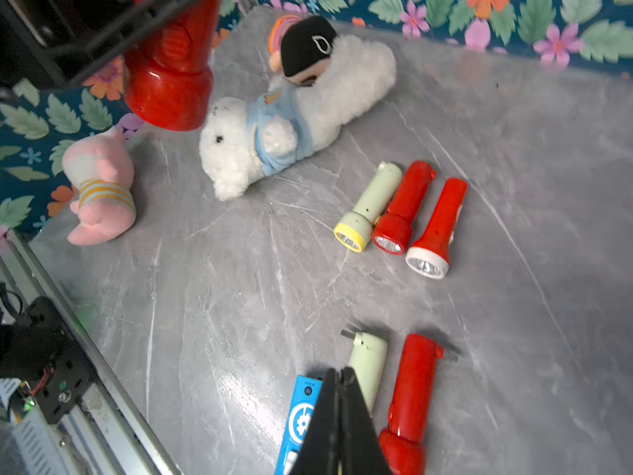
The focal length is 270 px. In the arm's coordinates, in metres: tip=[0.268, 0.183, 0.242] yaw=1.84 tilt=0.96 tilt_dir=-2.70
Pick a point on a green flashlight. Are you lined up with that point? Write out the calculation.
Green flashlight: pixel (369, 367)
Spot straight below the gripper: (380, 381)
Gap right in the picture: about -0.009 m
Gap up in the picture: about 0.012 m
Picture right, in the arm's axes = (cos(yaw), sin(yaw)) = (cos(1.84), sin(1.84)) = (-0.266, 0.964)
Picture up, in the arm's axes = (-sin(yaw), cos(yaw)) = (-0.964, -0.266)
Move = gap right * picture right + gap up * picture up = -0.009 * (-0.266, 0.964) + 0.012 * (-0.964, -0.266) = (-0.009, -0.012) m
New position = tip + move = (0.268, 0.183) + (-0.009, -0.012) = (0.259, 0.171) m
Length of the move = sqrt((-0.009)^2 + (-0.012)^2) = 0.015 m
Lined up (within 0.02 m)? 0.015 < 0.02, so yes
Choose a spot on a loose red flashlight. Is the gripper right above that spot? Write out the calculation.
Loose red flashlight: pixel (414, 390)
Spot straight below the gripper: (380, 381)
Gap right in the picture: about 0.033 m
Gap up in the picture: about -0.007 m
Picture right, in the arm's axes = (cos(yaw), sin(yaw)) = (cos(1.84), sin(1.84)) = (-0.266, 0.964)
Picture up, in the arm's axes = (-sin(yaw), cos(yaw)) = (-0.964, -0.266)
Move = gap right * picture right + gap up * picture up = 0.033 * (-0.266, 0.964) + (-0.007) * (-0.964, -0.266) = (-0.002, 0.034) m
New position = tip + move = (0.268, 0.183) + (-0.002, 0.034) = (0.266, 0.217) m
Length of the move = sqrt((-0.002)^2 + 0.034^2) = 0.034 m
Lined up (within 0.02 m)? 0.034 >= 0.02, so no
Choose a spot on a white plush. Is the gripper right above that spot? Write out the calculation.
White plush: pixel (270, 135)
Spot straight below the gripper: (380, 381)
Gap right in the picture: about -0.103 m
Gap up in the picture: about 0.237 m
Picture right, in the arm's axes = (cos(yaw), sin(yaw)) = (cos(1.84), sin(1.84)) = (-0.266, 0.964)
Picture up, in the arm's axes = (-sin(yaw), cos(yaw)) = (-0.964, -0.266)
Move = gap right * picture right + gap up * picture up = -0.103 * (-0.266, 0.964) + 0.237 * (-0.964, -0.266) = (-0.201, -0.162) m
New position = tip + move = (0.268, 0.183) + (-0.201, -0.162) = (0.067, 0.021) m
Length of the move = sqrt((-0.201)^2 + (-0.162)^2) = 0.258 m
Lined up (within 0.02 m)? 0.258 >= 0.02, so no
